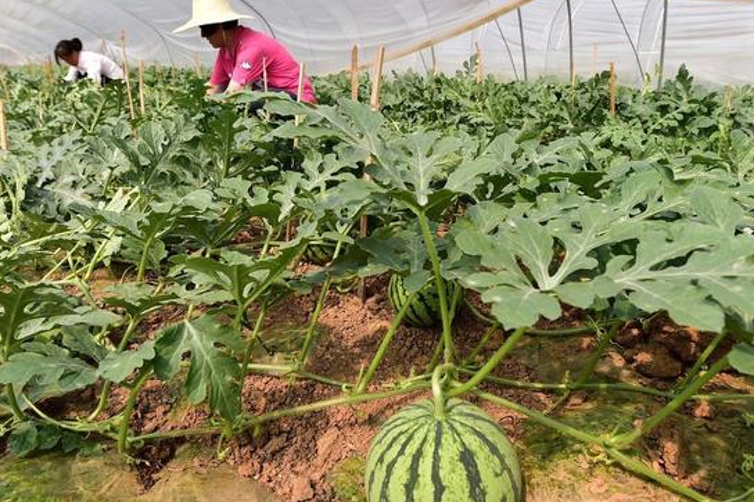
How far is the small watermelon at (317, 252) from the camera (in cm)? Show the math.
Endpoints: (304, 253), (334, 253)
Physical size ≈ 13.5 cm
Apparent size = 334 - 304 = 30 px
Focal length ≈ 600 px
Depth = focal length × physical size / apparent size = 600 × 13.5 / 30 = 270.0 cm
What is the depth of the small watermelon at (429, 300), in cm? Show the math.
Endpoints: (387, 296), (461, 296)
Physical size ≈ 25.8 cm
Apparent size = 461 - 387 = 74 px
Depth = focal length × physical size / apparent size = 600 × 25.8 / 74 = 209.2 cm
